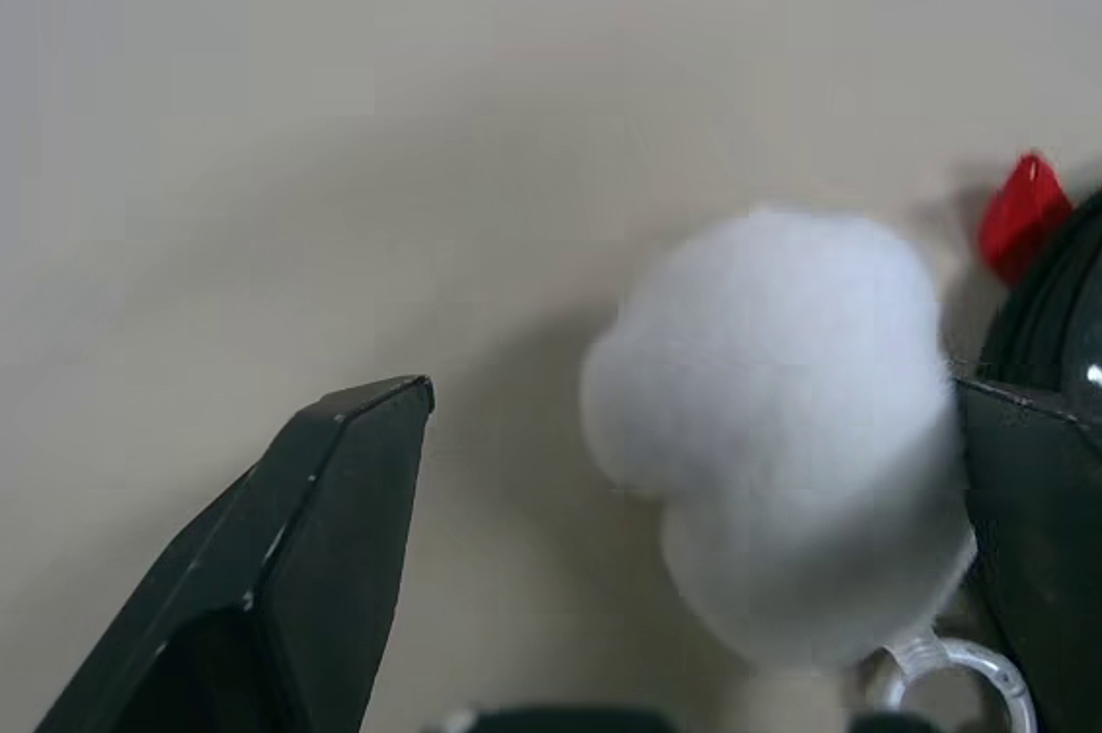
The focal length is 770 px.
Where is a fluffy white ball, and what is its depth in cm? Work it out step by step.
Position in the image: (781, 431)
Edges: (736, 216), (809, 667)
Size in the image = √((809 − 736)² + (667 − 216)²) = 457 px
True size ≈ 5.7 cm
Distance = focal length × true size / size in the image = 770 × 5.7 / 457 = 9.6 cm
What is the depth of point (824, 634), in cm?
9.3
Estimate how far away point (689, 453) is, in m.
0.09
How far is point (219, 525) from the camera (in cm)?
6.4
